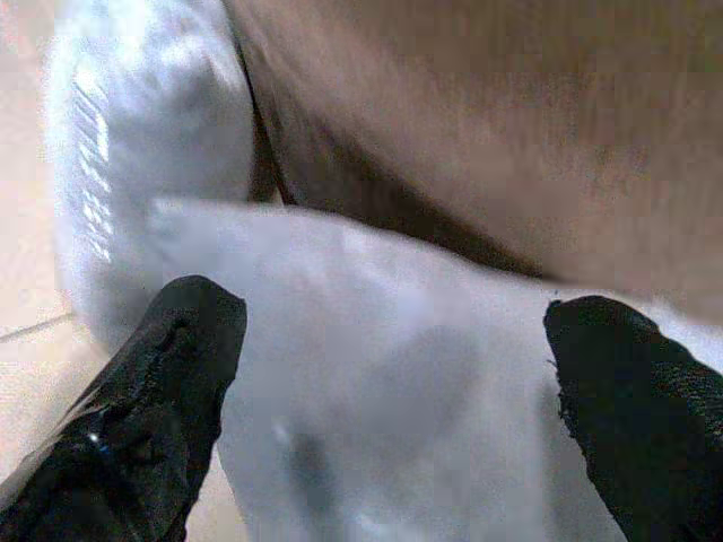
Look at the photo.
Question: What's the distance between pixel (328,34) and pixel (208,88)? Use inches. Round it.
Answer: About 3 in, straight-line.

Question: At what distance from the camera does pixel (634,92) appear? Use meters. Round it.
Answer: About 0.16 m from the camera.

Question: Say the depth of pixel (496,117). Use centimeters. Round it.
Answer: Close to 17 cm.

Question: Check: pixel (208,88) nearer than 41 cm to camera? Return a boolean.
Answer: true

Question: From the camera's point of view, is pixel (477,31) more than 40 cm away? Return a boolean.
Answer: false

